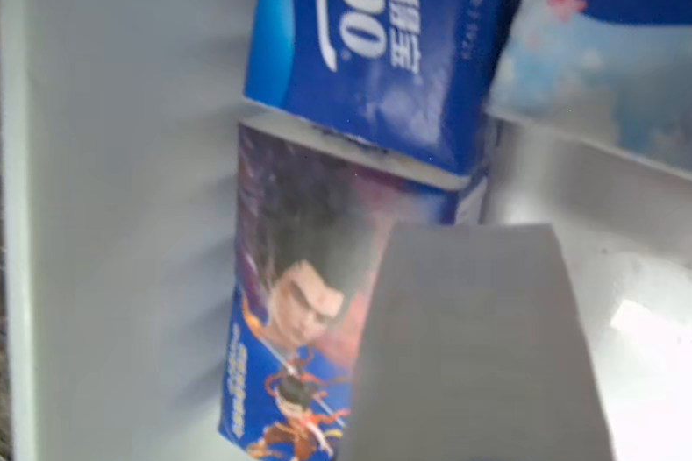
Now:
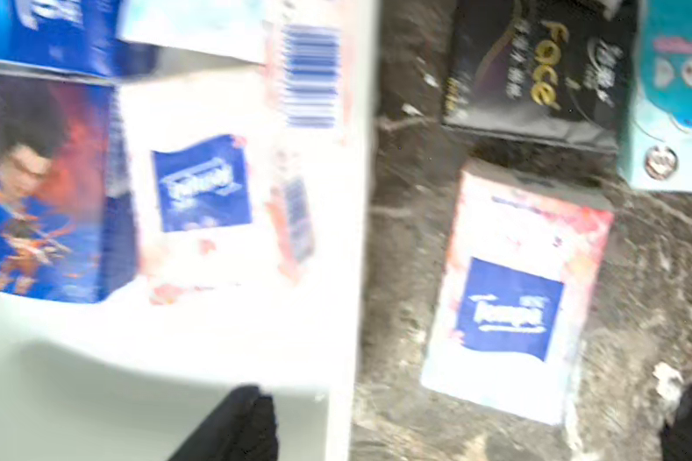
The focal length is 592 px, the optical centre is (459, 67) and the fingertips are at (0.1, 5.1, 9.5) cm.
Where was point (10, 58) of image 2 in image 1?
[287, 106]
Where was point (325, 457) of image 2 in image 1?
out of view
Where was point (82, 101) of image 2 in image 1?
[404, 210]
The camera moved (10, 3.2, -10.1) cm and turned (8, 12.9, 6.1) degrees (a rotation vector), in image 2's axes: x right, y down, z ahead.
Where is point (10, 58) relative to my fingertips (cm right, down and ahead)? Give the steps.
Same point in image 1: (287, 106)
Lens distortion: small
With the camera's turn undone = (287, 106) rotated by (-8, -12.9, -6.1) degrees = (134, 227)
Disparity in y = 227 - 58 = 169 px
Pixels from centre = 227 - 67 = 160 px
Depth = (focal length × move down - pixels from centre × move ahead) / disparity = (592 × 3.2 - 160 × (-10.1)) / 169 = (1894.4 - (-1616)) / 169 = 3510.4 / 169 = 20.8 cm
Right of the camera = (x - centre x) × depth / focal length = (10 - 459) × 20.8 / 592 = -15.8 cm
Down from the camera = (y - centre y) × depth / focal length = (58 - 67) × 20.8 / 592 = -0.3 cm
From the fingertips = (right, down, depth) - fingertips = (-15.8, -0.3, 20.8) - (0.1, 5.1, 9.5) = (-15.9, -5.4, 11.3) cm
Would the fingertips close on that exact spot? no
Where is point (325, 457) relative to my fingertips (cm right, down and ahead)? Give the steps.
Same point in image 1: out of view, so can't triangulate
Depth ≈ 18.1 cm
Right of the camera ≈ -4.1 cm
Down from the camera ≈ 11.1 cm
From the fingertips = (right, down, depth) - fingertips = (-4.1, 11.1, 18.1) - (0.1, 5.1, 9.5) = (-4.2, 6.0, 8.6) cm
Would the fingertips close on that exact spot? no
